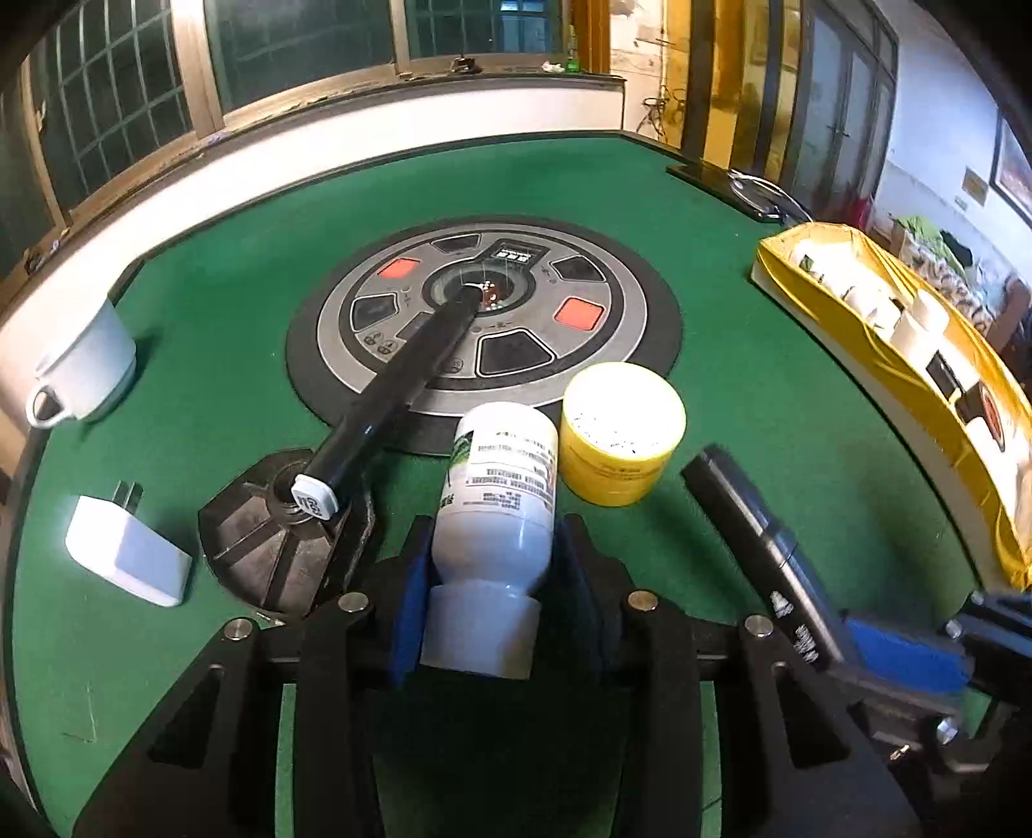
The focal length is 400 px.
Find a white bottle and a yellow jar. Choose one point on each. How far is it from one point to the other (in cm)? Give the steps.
White bottle: pixel (496, 489), depth: about 10.1 cm
Yellow jar: pixel (618, 439), depth: about 11.1 cm
Difference across the image: about 3.7 cm
Depth difference = 11.1 - 10.1 = 1.0 cm
Distance = sqrt(difference across the image^2 + depth difference^2) = sqrt(3.7^2 + 1.0^2) = 3.8 cm
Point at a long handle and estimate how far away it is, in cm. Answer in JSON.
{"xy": [382, 406], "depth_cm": 12.3}
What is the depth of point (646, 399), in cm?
11.9
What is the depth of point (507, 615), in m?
0.087
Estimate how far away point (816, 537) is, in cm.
11.5
